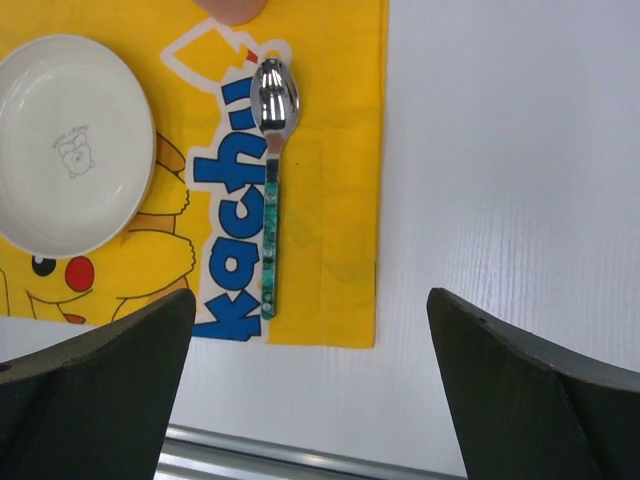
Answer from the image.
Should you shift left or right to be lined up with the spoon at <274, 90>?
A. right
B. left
B.
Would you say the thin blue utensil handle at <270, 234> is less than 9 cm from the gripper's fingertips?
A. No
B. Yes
A.
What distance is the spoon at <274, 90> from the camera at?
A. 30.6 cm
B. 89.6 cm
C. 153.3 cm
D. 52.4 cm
A.
